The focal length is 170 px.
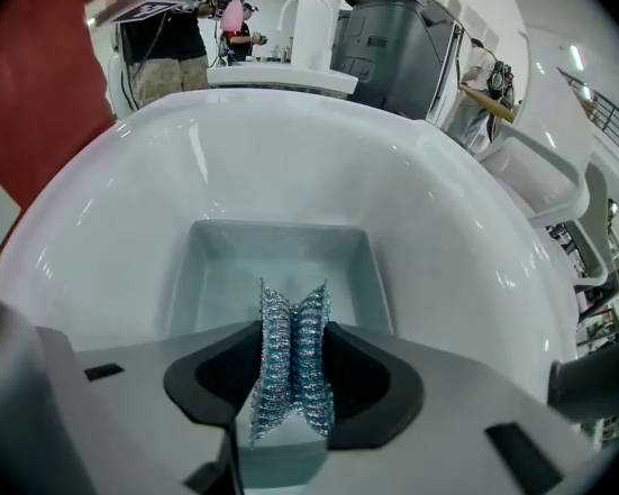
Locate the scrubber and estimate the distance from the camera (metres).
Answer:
(296, 326), 0.093 metres

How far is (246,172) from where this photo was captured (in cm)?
16.4

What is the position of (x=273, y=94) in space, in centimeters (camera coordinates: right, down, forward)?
(-4.2, -18.7, 16.2)

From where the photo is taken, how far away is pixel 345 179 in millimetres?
177

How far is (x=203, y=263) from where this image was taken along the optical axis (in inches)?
5.65

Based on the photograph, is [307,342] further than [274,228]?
No

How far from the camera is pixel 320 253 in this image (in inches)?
6.49

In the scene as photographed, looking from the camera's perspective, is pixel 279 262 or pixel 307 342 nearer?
pixel 307 342

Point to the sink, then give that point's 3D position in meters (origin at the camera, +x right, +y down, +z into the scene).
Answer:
(162, 180), at (-0.138, -0.064, 0.122)

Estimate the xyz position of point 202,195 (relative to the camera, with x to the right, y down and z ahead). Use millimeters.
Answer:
(-117, -57, 163)

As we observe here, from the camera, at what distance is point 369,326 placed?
0.14 metres

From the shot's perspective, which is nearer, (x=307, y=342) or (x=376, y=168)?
(x=307, y=342)

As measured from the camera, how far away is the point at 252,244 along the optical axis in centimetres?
14.9

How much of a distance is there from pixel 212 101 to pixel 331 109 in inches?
5.20

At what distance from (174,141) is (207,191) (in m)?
0.06

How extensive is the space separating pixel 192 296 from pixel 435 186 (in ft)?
0.74

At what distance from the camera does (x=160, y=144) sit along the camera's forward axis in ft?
0.37

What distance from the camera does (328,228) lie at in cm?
15.1

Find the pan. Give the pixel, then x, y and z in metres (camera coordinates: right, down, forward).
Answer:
(274, 258), at (-0.034, 0.011, 0.162)

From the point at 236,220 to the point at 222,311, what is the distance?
81 millimetres
